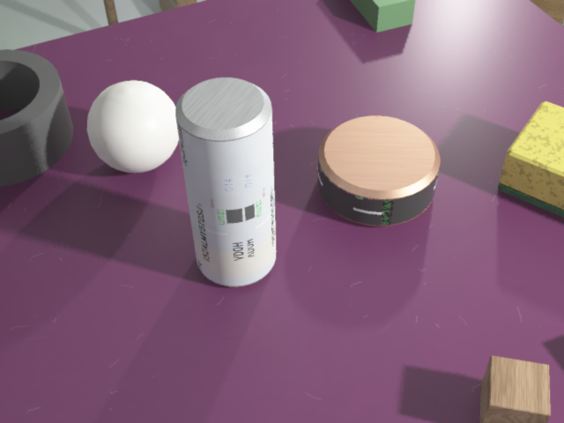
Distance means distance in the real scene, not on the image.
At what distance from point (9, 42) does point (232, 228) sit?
6.492 ft

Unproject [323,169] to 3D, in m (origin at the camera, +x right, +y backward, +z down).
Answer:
(0.029, -0.532, -0.029)

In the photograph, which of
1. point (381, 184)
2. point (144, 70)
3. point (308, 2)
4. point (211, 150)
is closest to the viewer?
point (211, 150)

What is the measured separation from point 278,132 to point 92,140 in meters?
0.145

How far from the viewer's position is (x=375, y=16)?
2.268 ft

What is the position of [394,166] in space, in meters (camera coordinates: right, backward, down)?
(0.077, -0.528, -0.030)

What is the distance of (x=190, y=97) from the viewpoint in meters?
0.425

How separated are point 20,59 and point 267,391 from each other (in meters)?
0.329

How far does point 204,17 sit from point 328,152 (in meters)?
0.252

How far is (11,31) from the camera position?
2258 millimetres

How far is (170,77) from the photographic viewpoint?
0.657 metres

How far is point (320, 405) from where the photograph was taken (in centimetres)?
44.4

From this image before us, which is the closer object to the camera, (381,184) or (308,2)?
(381,184)

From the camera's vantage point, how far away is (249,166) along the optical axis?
1.396 ft

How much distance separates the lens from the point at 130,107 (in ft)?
1.743

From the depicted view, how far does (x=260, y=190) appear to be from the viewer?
1.462 ft

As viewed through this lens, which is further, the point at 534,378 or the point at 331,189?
the point at 331,189
